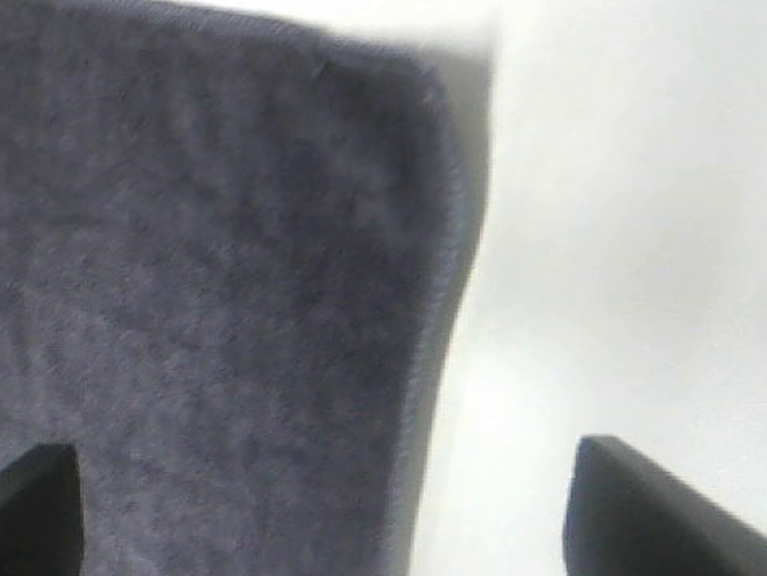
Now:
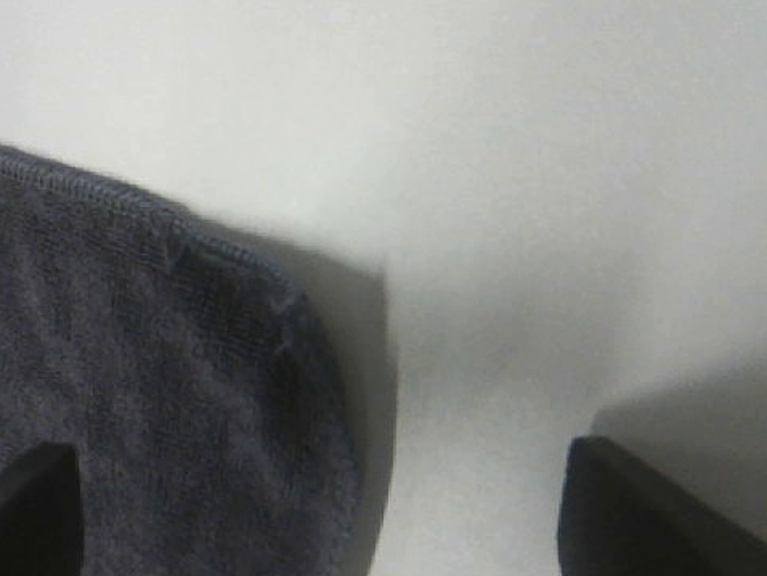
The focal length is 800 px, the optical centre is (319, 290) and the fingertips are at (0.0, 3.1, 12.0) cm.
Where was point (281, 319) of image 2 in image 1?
[409, 101]
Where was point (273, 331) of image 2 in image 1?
[401, 111]
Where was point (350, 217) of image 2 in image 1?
[468, 12]
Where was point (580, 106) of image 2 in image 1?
out of view
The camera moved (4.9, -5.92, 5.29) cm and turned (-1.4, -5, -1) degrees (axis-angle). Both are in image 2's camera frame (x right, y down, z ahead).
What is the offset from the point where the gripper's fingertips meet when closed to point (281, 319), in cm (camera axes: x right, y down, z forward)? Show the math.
Same point in image 1: (409, 101)
Lens distortion: small
With the camera's turn undone = (409, 101) rotated by (1.4, 5, 1) degrees = (485, 80)
Disparity in y = 80 − 319 = -239 px
Pixels from centre = 80 − 290 = -210 px
Depth = (focal length × move down − pixels from centre × move ahead) / disparity = (800 × (-5.92) − (-210) × 5.29) / (-239) = (-4736 − (-1110.9)) / (-239) = -3625.1 / (-239) = 15.2 cm
Right of the camera = (x − centre x) × depth / focal length = (281 − 319) × 15.2 / 800 = -0.7 cm
Down from the camera = (y − centre y) × depth / focal length = (319 − 290) × 15.2 / 800 = 0.6 cm
Offset = (right, down, depth) − fingertips = (-0.7, 0.6, 15.2) − (0.0, 3.1, 12.0) = (-0.7, -2.5, 3.2) cm
Between the fingers? no
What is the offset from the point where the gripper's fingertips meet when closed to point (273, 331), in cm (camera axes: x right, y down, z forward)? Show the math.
Same point in image 1: (401, 111)
Lens distortion: small
With the camera's turn undone = (401, 111) rotated by (1.4, 5, 1) degrees = (476, 90)
Disparity in y = 90 − 331 = -241 px
Pixels from centre = 90 − 290 = -200 px
Depth = (focal length × move down − pixels from centre × move ahead) / disparity = (800 × (-5.92) − (-200) × 5.29) / (-241) = (-4736 − (-1058)) / (-241) = -3678 / (-241) = 15.3 cm
Right of the camera = (x − centre x) × depth / focal length = (273 − 319) × 15.3 / 800 = -0.9 cm
Down from the camera = (y − centre y) × depth / focal length = (331 − 290) × 15.3 / 800 = 0.8 cm
Offset = (right, down, depth) − fingertips = (-0.9, 0.8, 15.3) − (0.0, 3.1, 12.0) = (-0.9, -2.3, 3.3) cm
Between the fingers? no
